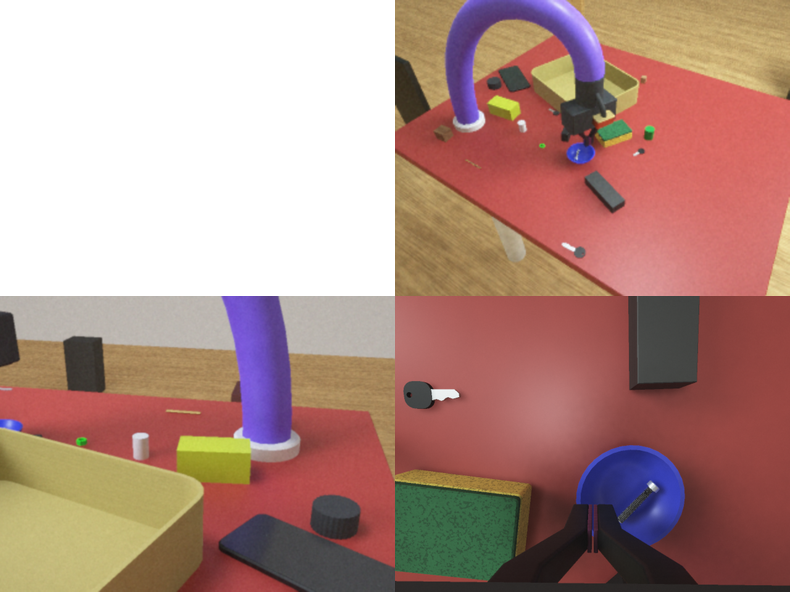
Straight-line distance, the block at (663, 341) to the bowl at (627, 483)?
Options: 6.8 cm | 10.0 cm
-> 10.0 cm
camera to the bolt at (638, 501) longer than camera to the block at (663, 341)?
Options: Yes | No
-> Yes
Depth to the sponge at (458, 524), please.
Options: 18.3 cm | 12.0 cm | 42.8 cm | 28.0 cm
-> 12.0 cm
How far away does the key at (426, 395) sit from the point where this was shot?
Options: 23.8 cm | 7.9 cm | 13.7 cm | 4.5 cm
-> 13.7 cm
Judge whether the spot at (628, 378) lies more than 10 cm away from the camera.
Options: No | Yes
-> Yes
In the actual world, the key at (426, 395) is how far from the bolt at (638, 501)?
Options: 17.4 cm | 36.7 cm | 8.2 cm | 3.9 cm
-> 17.4 cm
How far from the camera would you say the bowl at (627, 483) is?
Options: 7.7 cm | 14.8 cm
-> 14.8 cm
